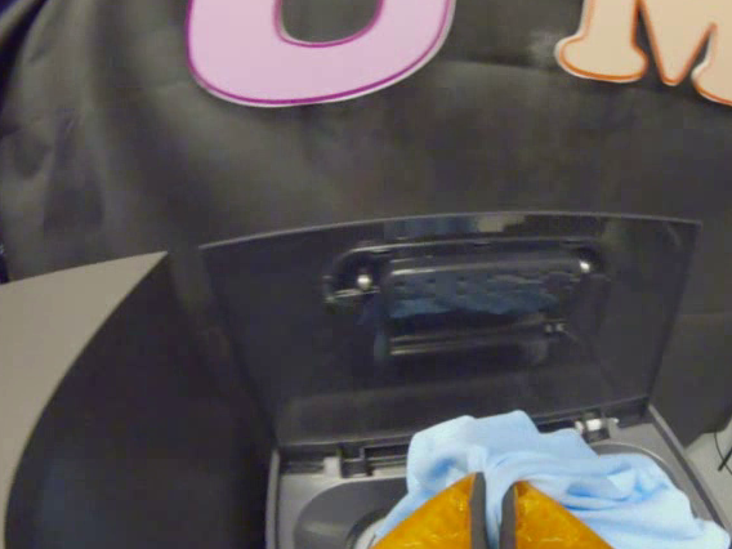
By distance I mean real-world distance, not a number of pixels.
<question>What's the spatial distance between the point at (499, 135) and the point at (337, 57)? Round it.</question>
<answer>18 centimeters</answer>
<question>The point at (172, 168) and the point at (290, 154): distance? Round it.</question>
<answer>14 centimeters</answer>
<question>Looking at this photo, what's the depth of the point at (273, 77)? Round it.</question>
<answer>36 centimeters</answer>
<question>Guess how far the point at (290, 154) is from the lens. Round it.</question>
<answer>40 centimeters</answer>
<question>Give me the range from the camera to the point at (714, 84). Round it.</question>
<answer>32 centimeters</answer>
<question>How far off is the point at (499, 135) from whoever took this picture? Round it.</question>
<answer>38 centimeters</answer>
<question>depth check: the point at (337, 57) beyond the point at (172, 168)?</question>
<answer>No</answer>
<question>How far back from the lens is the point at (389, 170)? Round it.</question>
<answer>40 centimeters</answer>
